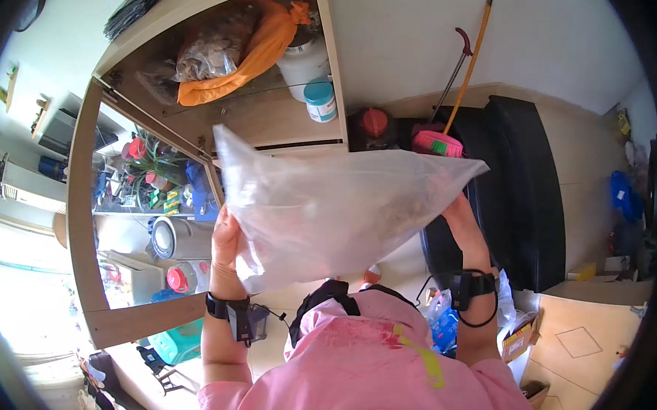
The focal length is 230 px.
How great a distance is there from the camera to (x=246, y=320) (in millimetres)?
288

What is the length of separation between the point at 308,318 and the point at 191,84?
2.177 ft

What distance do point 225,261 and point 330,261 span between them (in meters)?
0.172

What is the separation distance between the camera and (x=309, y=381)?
0.670 ft

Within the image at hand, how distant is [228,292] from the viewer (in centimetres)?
31.0

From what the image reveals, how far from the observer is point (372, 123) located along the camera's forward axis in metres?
1.134

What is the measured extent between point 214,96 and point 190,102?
0.072 metres

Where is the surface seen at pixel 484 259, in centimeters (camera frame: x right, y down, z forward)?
(29.3, 10.5, 34.4)

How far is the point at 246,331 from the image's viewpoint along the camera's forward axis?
28.8 cm

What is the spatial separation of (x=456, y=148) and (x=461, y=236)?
122.9cm

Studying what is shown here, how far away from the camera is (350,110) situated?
1.177 metres

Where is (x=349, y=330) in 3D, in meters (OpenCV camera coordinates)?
(0.038, 0.223, 0.359)

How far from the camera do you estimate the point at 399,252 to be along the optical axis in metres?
1.492

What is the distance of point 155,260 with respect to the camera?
5.601ft

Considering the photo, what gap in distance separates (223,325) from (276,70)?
0.916m

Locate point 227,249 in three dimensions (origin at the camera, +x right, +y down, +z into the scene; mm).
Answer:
(-135, 61, 280)

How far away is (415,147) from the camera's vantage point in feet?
4.420
